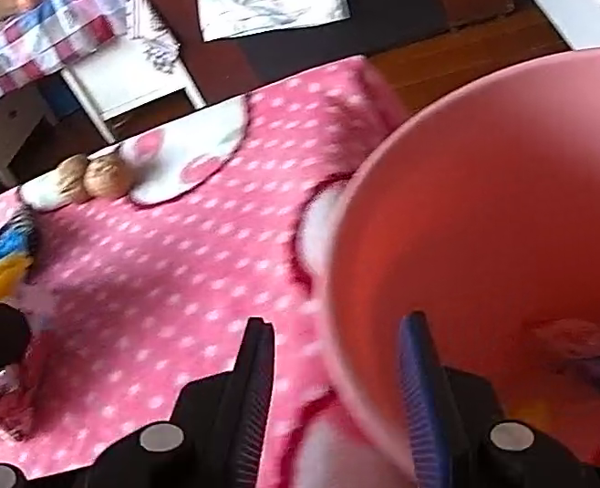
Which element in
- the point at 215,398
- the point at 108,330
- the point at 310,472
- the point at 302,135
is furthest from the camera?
the point at 302,135

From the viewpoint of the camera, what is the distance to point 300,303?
0.241 metres

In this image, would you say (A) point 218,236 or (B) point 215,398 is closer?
(B) point 215,398

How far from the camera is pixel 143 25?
1.415 metres

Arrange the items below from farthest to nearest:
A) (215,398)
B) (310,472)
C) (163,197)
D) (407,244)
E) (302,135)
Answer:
(163,197)
(302,135)
(407,244)
(310,472)
(215,398)

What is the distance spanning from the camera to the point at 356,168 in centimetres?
30.6

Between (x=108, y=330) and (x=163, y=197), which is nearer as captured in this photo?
(x=108, y=330)

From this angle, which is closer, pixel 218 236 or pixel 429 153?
pixel 429 153

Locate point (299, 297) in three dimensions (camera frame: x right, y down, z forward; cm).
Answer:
(0.0, 2.3, 24.4)

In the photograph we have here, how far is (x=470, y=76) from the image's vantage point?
1.207 meters

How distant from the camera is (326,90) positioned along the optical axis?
366 mm

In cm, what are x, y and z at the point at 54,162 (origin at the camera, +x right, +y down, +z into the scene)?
(-92.0, -28.4, 194.0)

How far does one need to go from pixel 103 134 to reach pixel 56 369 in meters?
1.645

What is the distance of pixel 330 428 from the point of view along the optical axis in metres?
0.193

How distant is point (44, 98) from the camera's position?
7.178 ft

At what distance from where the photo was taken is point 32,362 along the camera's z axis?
279 mm

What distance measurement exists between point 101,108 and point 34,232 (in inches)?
59.66

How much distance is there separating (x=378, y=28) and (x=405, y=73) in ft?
0.475

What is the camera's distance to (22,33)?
1473 mm

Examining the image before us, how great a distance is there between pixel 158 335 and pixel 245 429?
20.3cm

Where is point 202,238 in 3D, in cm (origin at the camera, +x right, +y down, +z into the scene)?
(-5.6, -0.3, 32.3)

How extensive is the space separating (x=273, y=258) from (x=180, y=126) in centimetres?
18.6

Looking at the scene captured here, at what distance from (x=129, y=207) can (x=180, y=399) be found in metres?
0.310
